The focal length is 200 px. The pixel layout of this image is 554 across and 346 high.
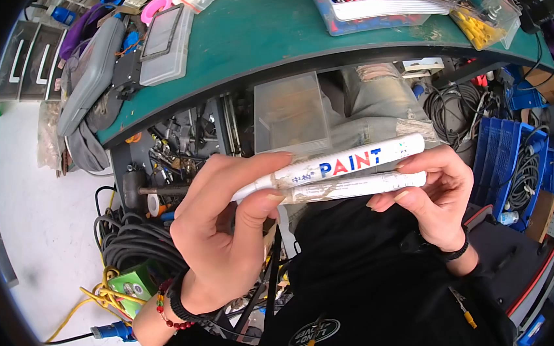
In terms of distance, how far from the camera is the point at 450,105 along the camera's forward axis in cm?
77.7

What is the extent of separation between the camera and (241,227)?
0.128 m

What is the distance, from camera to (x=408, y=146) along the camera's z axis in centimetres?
10.7

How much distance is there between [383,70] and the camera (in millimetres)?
353

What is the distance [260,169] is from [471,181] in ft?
0.605

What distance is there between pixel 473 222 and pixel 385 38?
0.854 m

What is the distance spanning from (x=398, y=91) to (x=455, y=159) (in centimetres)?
32.4

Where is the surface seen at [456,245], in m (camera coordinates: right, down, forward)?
(0.205, 0.089, 0.150)

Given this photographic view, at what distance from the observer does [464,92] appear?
0.636 m

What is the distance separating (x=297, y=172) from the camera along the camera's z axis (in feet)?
0.391

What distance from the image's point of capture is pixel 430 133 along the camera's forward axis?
33.8 centimetres

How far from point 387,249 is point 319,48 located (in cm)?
27.5

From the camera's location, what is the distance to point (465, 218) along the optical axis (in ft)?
2.032

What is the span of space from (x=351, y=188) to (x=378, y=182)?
20mm

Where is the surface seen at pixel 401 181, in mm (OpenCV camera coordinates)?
(89, 7, 124)

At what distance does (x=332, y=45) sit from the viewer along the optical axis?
156 millimetres

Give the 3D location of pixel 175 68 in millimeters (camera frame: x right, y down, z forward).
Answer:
(-105, -104, 166)
